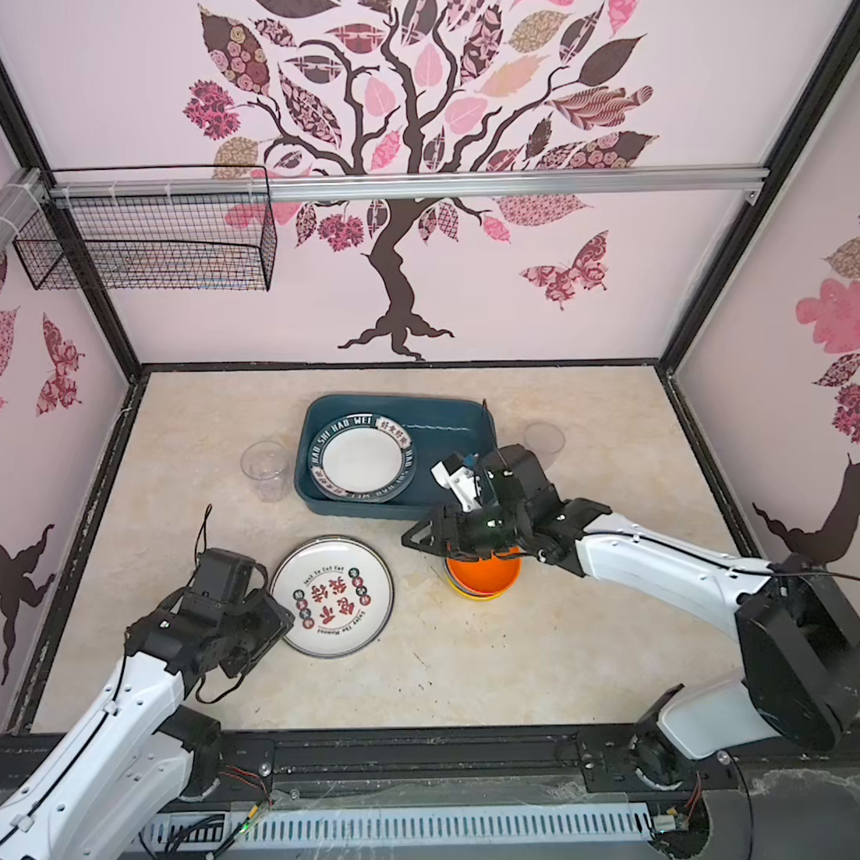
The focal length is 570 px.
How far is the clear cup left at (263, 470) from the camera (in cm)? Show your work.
Edges: (263, 439), (263, 500)
Actual span ≈ 11.2 cm
Span in pixels = 500 − 439 = 61 px
Depth = focal length × actual span / span in pixels = 570 × 11.2 / 61 = 104.7 cm
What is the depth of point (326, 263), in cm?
109.3
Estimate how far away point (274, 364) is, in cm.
128.4
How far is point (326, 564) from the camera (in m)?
0.94
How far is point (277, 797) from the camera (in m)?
0.74
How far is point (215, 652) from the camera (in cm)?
61.2
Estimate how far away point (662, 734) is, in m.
0.65
